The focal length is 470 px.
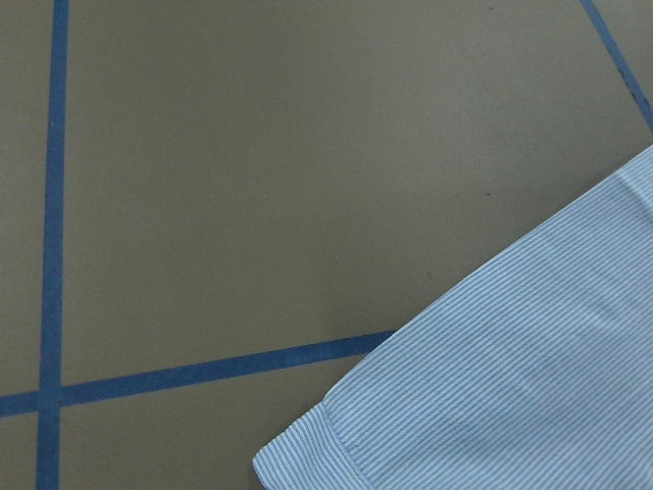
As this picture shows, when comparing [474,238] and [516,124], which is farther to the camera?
[516,124]

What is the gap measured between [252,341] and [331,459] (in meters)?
0.070

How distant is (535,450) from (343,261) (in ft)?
0.455

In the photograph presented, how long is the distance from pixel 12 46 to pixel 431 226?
0.293 metres

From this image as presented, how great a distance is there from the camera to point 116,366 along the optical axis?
237 mm

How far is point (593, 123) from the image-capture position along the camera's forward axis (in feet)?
1.089

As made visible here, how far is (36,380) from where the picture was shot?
0.231m

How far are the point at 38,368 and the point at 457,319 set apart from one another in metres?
0.218

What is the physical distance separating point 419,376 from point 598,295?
12.2 cm

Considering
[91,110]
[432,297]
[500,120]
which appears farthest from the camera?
[500,120]

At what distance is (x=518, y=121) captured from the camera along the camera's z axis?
1.067 ft

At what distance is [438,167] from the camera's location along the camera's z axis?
0.304m

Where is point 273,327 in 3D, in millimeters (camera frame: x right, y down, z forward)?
(-28, 42, 253)

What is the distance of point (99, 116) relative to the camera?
29.2 centimetres

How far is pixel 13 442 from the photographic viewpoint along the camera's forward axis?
0.720 feet

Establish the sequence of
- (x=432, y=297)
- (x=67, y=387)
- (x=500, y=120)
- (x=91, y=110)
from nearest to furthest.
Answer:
(x=67, y=387), (x=432, y=297), (x=91, y=110), (x=500, y=120)

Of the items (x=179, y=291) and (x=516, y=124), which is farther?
(x=516, y=124)

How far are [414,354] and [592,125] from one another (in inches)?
8.44

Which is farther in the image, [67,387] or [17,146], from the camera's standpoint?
[17,146]

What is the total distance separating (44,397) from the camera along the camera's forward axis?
0.228 metres

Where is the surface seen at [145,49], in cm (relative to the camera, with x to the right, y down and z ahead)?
(-12.1, -13.2, 31.6)

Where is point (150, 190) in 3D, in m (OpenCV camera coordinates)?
(-0.103, -0.033, 0.277)

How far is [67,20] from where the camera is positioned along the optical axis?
31.9 centimetres
